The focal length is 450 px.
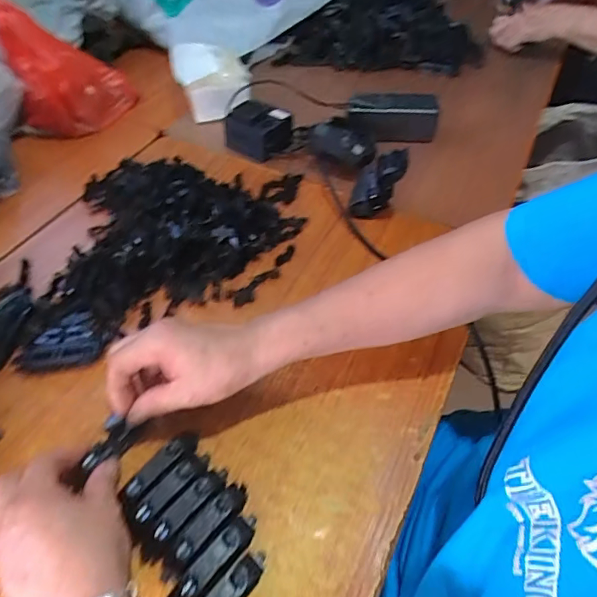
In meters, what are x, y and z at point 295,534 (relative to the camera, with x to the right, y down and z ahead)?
(-0.003, 0.178, 0.349)

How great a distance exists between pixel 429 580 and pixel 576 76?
98.8 cm

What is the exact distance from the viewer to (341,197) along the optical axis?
605 millimetres

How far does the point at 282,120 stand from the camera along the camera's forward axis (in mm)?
631

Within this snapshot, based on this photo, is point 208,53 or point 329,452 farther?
point 208,53

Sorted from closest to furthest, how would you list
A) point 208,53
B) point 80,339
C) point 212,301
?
point 80,339
point 212,301
point 208,53

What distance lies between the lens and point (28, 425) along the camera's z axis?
0.39m

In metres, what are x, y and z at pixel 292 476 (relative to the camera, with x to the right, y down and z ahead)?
(-0.006, 0.144, 0.374)

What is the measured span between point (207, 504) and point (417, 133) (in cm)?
57.4

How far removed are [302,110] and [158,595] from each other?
0.63 meters

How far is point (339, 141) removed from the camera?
592mm

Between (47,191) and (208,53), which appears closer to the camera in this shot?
(47,191)

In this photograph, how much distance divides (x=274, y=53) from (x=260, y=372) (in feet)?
2.39

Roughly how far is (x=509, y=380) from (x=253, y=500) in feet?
2.90

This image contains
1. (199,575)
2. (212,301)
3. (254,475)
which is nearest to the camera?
(199,575)

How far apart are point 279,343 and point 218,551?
15.4cm

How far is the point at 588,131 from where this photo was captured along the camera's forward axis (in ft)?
3.14

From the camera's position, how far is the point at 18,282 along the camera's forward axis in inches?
18.77

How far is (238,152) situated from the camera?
2.158ft

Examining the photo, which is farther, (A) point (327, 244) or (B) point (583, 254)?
(A) point (327, 244)

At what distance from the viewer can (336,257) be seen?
0.54 meters

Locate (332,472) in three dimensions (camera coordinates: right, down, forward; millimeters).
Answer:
(27, 141, 377)

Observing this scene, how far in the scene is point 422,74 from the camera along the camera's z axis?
81.6 centimetres
